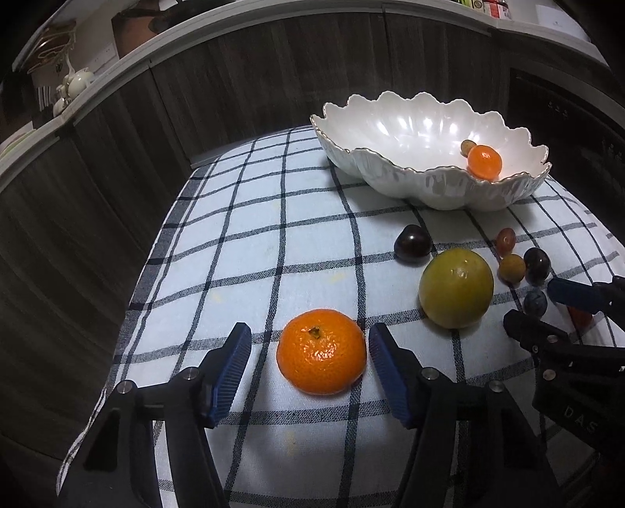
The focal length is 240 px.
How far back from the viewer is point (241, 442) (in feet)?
0.343

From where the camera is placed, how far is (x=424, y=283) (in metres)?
0.126

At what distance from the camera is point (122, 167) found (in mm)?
535

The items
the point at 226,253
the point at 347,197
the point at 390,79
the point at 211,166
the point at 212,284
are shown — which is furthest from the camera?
the point at 390,79

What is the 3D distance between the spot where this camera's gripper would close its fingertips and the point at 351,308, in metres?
0.037

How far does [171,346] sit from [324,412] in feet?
0.389

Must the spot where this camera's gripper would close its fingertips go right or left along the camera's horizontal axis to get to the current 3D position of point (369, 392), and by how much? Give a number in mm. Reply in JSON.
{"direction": "right", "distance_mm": 33}

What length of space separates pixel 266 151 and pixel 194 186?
127mm

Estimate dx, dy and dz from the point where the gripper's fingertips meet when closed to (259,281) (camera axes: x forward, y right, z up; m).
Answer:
(0.050, -0.039, 0.023)

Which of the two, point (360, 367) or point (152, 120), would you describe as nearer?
point (360, 367)

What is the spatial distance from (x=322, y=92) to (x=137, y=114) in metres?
0.510

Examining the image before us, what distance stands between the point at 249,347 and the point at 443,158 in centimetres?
30.8

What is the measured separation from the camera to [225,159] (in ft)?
1.178

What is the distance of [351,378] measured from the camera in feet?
0.349

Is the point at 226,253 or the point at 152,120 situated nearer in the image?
the point at 226,253

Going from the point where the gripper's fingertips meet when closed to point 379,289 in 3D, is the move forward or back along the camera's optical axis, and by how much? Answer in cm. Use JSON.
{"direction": "forward", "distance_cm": 2.9}

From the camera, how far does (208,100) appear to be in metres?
0.462

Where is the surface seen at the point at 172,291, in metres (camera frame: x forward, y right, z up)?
(0.187, -0.122, -0.022)

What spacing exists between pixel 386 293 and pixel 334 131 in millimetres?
214

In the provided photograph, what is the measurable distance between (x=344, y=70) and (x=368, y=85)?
0.074 m

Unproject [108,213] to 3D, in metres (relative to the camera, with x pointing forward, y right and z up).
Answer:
(0.616, -0.720, 0.188)

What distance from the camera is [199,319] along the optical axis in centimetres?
16.5

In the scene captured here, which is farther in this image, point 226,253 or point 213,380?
point 226,253

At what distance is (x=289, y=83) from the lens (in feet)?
1.519

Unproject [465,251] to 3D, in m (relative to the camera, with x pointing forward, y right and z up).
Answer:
(0.118, 0.089, 0.009)

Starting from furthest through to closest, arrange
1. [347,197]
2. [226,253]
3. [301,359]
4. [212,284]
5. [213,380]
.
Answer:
1. [347,197]
2. [226,253]
3. [212,284]
4. [301,359]
5. [213,380]

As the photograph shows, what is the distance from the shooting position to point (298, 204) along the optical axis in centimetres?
23.8
